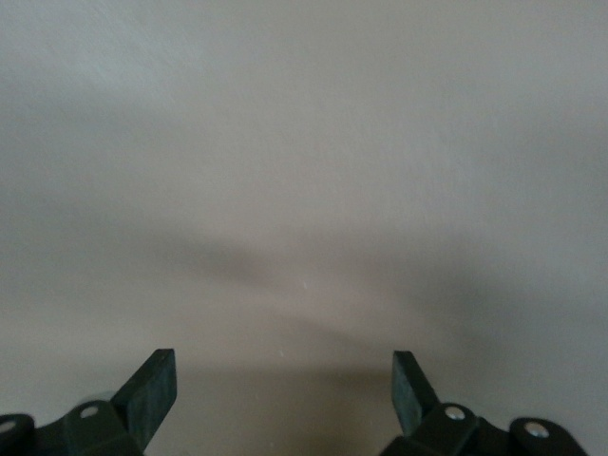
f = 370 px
Q1. Let me know the depth of the spot at column 43, row 304.
A1. About 255 mm.

Q2. What depth would a depth sensor at the camera report for the spot at column 441, row 343?
A2. About 280 mm.

Q3. 100 mm — is the spot at column 169, row 152 closer than that to the camera?
A3. No.

Q4. Estimate the real-world distance between the spot at column 441, row 343 and the spot at column 469, row 437.
A4. About 196 mm.

Q5. What is the distance between the camera and the spot at column 94, row 387?
A5. About 271 mm.

Q6. is the spot at column 469, row 437 behind the spot at column 397, row 19 depth-wise
A6. No.

Q7. depth of the spot at column 105, row 154
A7. About 236 mm.

